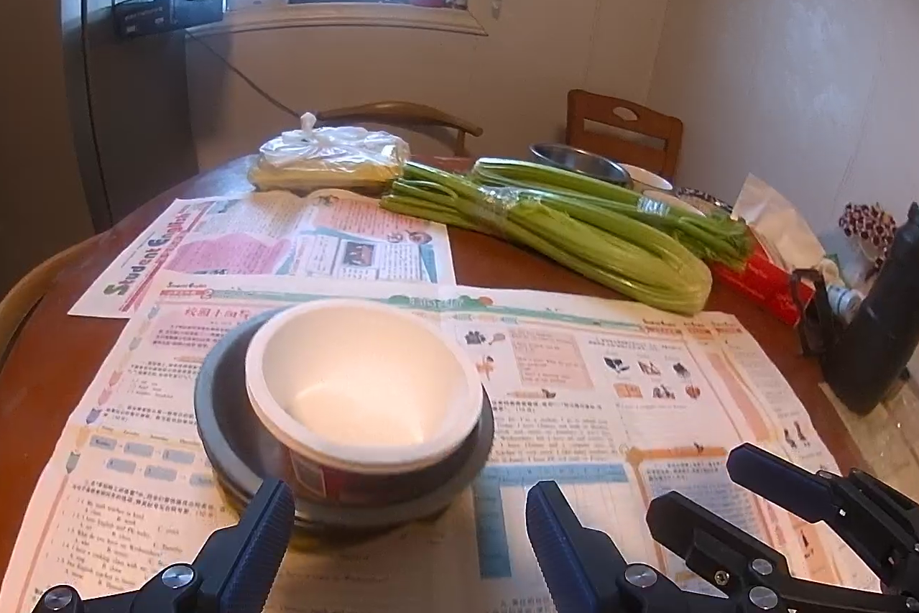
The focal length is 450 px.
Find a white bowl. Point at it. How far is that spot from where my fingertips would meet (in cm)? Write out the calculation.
Where the fingertips would meet: pixel (414, 488), depth ~ 13.1 cm
White bowl: pixel (356, 384), depth ~ 23.9 cm
Forward = object depth - fingertip depth = 23.9 - 13.1 = 10.8 cm
Right of the fingertips ~ -3.1 cm
Down from the fingertips ~ -2.8 cm
Total distance = sqrt(forward**2 + right**2 + down**2) = sqrt(10.8**2 + (-3.1)**2 + (-2.8)**2) = 11.6 cm
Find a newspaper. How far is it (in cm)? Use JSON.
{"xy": [333, 231], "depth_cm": 46.2}
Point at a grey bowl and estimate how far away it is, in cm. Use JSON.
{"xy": [616, 173], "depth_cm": 61.5}
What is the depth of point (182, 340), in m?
0.323
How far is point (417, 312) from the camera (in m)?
0.373
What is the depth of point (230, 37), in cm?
96.5
